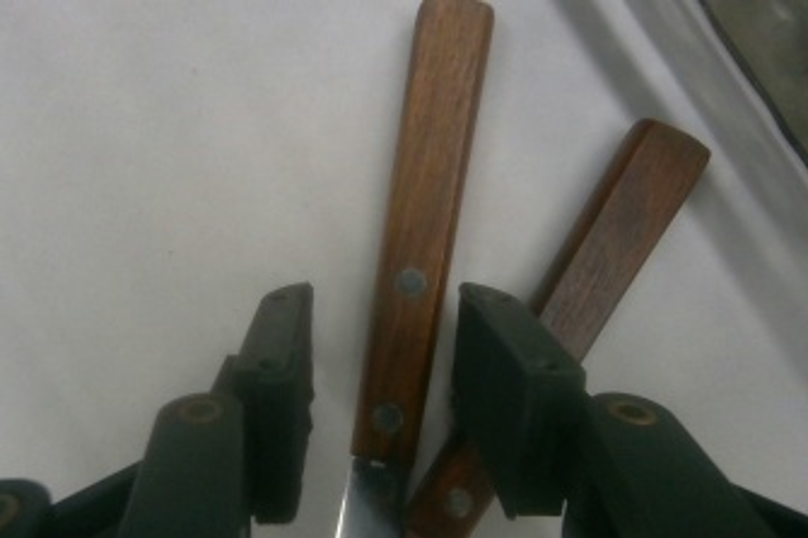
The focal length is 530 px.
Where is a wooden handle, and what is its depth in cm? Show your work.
Location: (406, 230)
Opposite edges: (386, 224), (453, 236)
Size in the image = √((453 - 386)² + (236 - 224)²) = 68 px
Physical size ≈ 1.4 cm
Distance from the camera = focal length × physical size / size in the image = 530 × 1.4 / 68 = 10.9 cm
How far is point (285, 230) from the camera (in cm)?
12.0
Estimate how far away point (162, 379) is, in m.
0.121
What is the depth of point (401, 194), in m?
0.108
